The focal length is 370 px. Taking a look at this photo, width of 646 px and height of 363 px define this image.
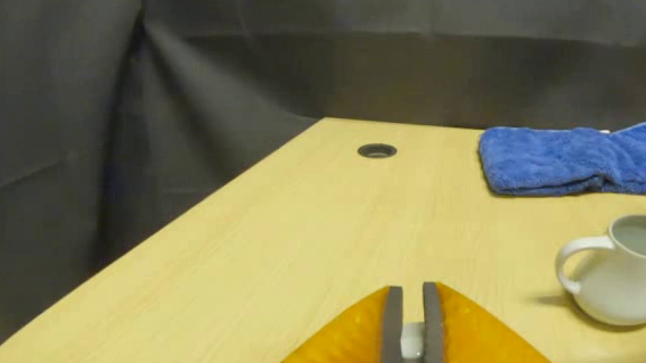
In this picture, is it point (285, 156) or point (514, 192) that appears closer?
point (514, 192)

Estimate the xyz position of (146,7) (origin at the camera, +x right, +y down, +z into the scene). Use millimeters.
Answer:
(-401, -385, 627)

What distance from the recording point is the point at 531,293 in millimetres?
221

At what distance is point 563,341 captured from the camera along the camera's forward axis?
17.2 centimetres

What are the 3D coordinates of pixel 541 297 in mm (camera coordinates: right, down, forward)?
(147, 102, 214)

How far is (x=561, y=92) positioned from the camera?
0.478 metres

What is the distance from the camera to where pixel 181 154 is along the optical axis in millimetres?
783

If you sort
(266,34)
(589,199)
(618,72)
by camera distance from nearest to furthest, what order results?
(589,199), (618,72), (266,34)

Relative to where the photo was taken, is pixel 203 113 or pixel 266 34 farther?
pixel 203 113

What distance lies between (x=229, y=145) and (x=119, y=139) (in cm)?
26.5

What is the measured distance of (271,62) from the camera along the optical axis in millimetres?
622

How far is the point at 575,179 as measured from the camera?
0.331 meters

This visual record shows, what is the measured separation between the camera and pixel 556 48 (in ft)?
1.470

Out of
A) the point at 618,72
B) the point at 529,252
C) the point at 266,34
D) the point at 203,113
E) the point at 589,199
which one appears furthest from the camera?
the point at 203,113

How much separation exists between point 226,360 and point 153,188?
71.6 cm

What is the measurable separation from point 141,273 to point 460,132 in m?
0.515

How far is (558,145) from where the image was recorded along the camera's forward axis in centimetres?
39.3

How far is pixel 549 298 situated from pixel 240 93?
62.7 centimetres

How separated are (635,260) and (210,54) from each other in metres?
0.719

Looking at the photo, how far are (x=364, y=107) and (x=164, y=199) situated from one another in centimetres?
56.5

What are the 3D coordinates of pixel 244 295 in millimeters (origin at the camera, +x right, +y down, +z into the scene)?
(-61, 96, 255)

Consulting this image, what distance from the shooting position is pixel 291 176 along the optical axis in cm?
44.7
